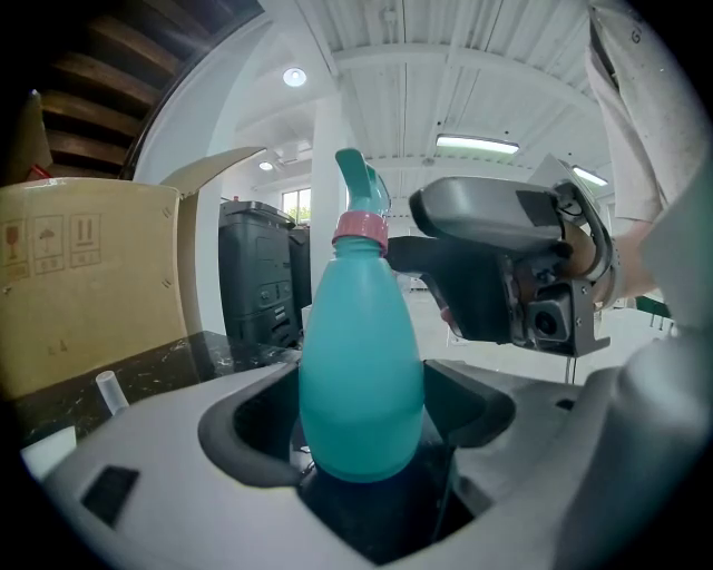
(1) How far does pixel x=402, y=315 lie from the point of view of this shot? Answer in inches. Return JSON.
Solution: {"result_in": 4}
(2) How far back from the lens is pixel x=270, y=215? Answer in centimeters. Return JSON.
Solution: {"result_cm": 83}
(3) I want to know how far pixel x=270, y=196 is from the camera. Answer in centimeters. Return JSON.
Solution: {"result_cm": 540}
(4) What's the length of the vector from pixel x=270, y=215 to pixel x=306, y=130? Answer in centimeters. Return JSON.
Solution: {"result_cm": 414}
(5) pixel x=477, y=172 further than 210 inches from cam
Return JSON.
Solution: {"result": false}
